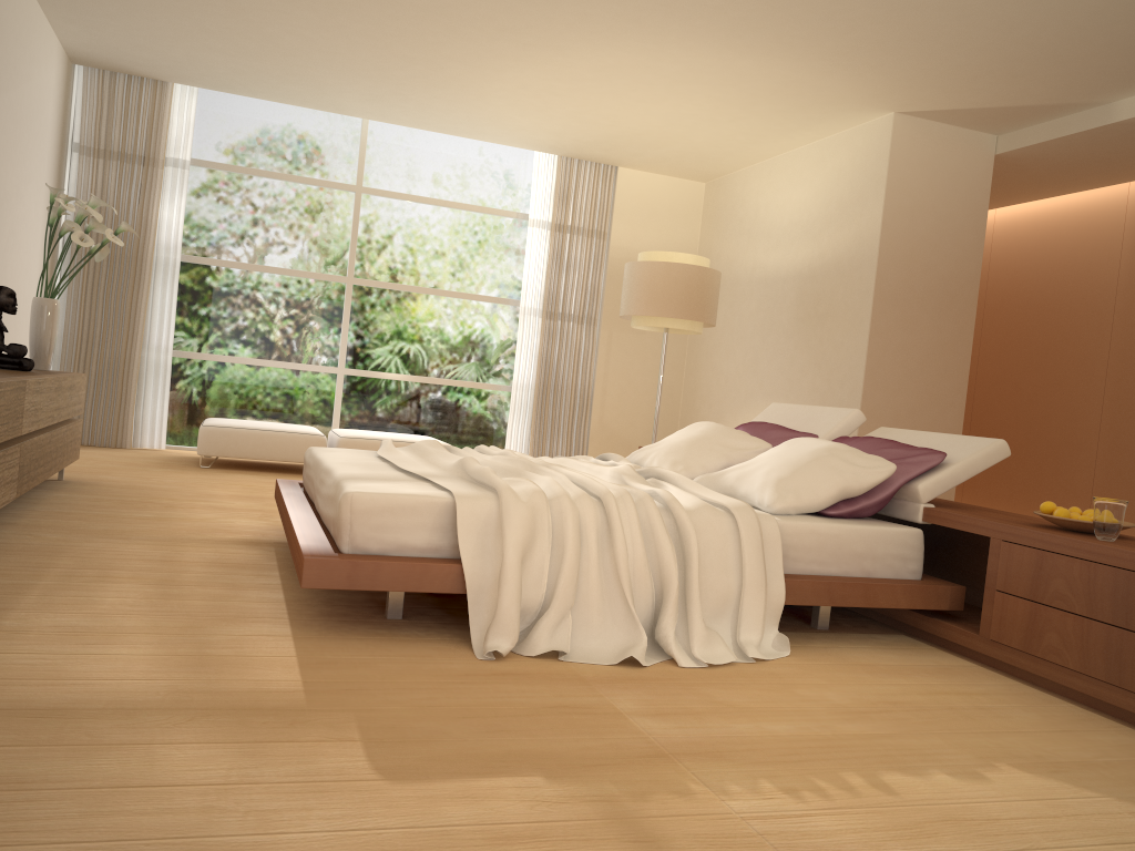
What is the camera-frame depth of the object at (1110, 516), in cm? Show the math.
Edges: (1110, 498), (1110, 541)
Physical span across the line of sight ~ 14.8 cm
Span in the image = 541 - 498 = 43 px
Focal length ~ 980 px
Depth = focal length * physical span / span in the image = 980 * 14.8 / 43 = 337.3 cm
